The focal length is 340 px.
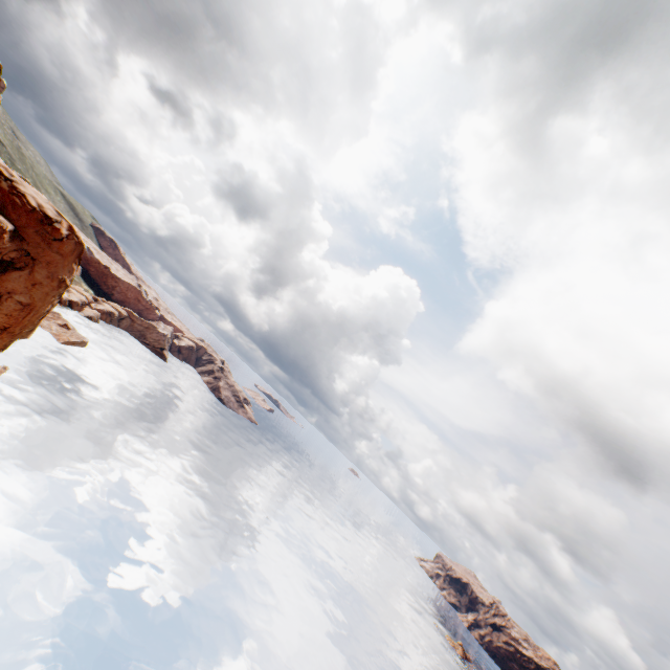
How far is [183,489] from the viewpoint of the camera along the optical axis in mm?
54375

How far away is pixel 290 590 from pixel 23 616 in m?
39.9

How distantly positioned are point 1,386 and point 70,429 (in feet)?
30.1

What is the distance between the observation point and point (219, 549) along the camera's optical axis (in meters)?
48.1

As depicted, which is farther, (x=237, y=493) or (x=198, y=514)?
(x=237, y=493)

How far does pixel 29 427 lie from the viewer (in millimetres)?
39062

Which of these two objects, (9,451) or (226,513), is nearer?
(9,451)

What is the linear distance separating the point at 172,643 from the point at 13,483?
20791mm

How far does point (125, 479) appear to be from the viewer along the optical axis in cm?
4459

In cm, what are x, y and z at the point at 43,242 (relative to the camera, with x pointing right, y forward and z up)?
(-3914, 4497, 1244)

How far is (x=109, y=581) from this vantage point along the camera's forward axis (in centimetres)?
3042

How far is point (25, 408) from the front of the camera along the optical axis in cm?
4125

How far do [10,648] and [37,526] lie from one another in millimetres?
10508

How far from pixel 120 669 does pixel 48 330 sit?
6170 centimetres

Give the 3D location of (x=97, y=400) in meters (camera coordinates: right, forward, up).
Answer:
(-40.41, 57.09, -11.15)

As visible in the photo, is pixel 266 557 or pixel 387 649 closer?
pixel 266 557

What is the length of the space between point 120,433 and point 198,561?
79.3ft

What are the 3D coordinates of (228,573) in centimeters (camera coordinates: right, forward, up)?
(-1429, 4506, -3204)

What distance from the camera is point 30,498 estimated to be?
3136cm

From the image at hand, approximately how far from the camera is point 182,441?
7069 centimetres

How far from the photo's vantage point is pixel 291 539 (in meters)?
71.6

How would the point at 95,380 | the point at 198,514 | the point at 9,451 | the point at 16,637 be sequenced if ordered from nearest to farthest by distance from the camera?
the point at 16,637
the point at 9,451
the point at 198,514
the point at 95,380

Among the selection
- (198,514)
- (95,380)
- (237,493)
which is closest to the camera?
(198,514)
